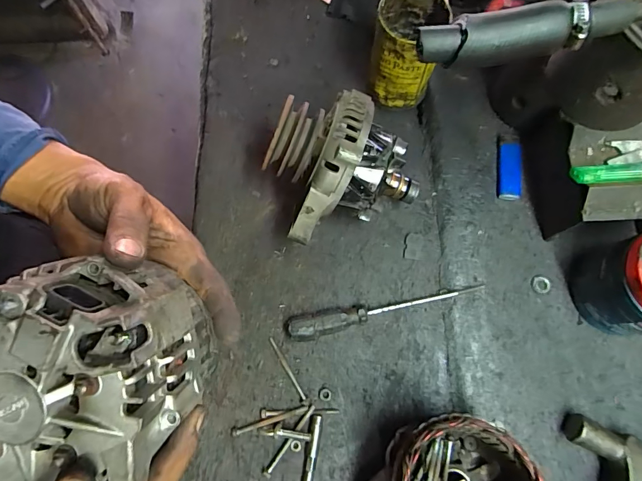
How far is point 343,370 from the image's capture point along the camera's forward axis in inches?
16.35

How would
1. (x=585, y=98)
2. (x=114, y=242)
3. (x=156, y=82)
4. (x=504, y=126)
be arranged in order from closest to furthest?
(x=114, y=242) < (x=585, y=98) < (x=504, y=126) < (x=156, y=82)

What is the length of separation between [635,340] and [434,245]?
0.753 feet

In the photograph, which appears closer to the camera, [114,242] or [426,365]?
[114,242]

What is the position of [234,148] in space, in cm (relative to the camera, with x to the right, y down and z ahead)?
(-10.8, -11.5, 49.4)

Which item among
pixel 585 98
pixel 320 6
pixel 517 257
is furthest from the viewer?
pixel 320 6

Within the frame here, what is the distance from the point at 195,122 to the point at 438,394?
1.35 metres

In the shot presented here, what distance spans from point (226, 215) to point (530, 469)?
37.4 centimetres

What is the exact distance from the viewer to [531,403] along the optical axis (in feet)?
1.32

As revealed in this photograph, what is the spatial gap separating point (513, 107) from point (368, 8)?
242mm

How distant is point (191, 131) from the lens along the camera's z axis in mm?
1464

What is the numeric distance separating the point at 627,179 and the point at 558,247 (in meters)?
0.10

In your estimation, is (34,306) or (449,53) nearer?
(34,306)

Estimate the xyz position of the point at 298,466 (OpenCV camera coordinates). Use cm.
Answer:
(-2.2, 22.1, 38.7)

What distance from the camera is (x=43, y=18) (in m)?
1.41

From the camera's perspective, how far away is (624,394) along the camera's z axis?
408 mm

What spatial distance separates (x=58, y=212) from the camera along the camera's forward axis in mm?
288

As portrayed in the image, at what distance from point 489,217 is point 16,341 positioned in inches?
17.19

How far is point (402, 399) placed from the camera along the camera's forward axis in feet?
1.33

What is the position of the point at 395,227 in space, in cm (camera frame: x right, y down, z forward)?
(8.6, -1.5, 45.7)

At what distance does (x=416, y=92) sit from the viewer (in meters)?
0.47

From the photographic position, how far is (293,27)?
0.55 metres

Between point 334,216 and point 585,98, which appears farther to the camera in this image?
point 334,216
